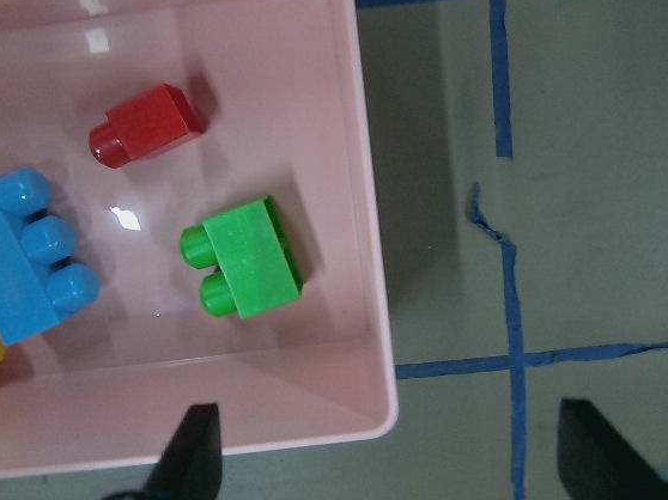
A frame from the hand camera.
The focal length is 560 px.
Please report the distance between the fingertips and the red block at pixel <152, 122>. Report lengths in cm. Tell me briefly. 21.9 cm in a straight line.
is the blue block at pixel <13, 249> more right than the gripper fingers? no
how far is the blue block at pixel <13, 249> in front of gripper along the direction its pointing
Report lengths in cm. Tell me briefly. Looks like 16.4 cm.
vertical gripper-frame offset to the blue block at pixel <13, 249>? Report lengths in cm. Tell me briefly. Just 1.8 cm up.
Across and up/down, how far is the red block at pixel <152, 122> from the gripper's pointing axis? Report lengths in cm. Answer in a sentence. Go 11.9 cm left and 9.1 cm up.
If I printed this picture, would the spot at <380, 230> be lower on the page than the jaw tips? No.
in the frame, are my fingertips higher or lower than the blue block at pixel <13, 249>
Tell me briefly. In the frame, the fingertips appear lower than the blue block at pixel <13, 249>.
